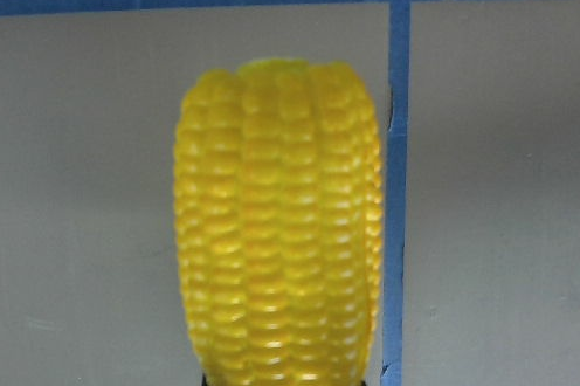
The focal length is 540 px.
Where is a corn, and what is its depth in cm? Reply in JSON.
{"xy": [278, 164], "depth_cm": 11.9}
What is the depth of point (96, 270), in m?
0.275
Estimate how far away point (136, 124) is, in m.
0.261
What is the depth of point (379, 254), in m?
0.135
